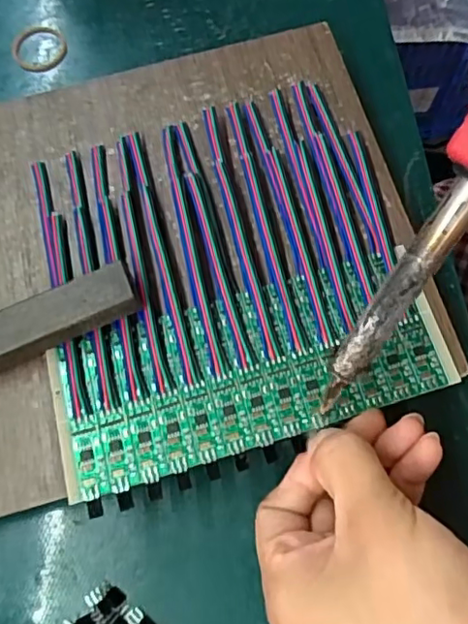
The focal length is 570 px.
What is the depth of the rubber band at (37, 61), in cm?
34.9
